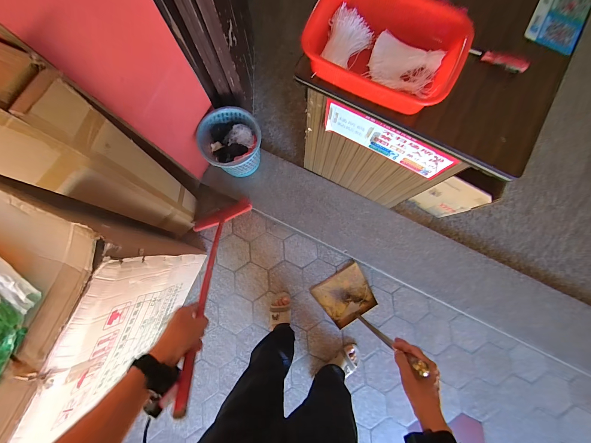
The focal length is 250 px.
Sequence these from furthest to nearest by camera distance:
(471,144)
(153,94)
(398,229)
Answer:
(398,229), (153,94), (471,144)

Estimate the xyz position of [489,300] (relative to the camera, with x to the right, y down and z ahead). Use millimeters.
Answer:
(942, 384, 1219)

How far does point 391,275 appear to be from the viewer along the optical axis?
1238mm

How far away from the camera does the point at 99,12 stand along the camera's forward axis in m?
0.573

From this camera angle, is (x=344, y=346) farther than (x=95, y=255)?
Yes

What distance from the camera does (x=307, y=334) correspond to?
122.4 centimetres

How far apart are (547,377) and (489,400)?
0.280m

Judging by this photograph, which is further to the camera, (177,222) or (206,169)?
(206,169)

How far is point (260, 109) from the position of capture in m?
1.361

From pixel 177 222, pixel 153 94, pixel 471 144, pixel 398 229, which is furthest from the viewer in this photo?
pixel 398 229

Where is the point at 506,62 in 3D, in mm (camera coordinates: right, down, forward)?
(484, -365, 577)

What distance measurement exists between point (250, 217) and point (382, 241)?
0.673 meters

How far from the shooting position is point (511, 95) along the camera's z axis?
0.575 meters

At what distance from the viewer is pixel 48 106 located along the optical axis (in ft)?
1.650

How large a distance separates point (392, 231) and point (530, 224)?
67.9 cm

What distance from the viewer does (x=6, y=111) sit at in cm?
44.4

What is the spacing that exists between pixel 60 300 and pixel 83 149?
1.216ft

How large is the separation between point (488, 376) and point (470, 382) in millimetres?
86

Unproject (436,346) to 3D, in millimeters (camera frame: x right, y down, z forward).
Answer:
(695, 614, 1237)

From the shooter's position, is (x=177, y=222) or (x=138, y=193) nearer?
(x=138, y=193)

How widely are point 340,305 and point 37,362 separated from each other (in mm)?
1042

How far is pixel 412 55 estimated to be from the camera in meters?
0.574

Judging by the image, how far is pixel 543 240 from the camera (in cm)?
122.7
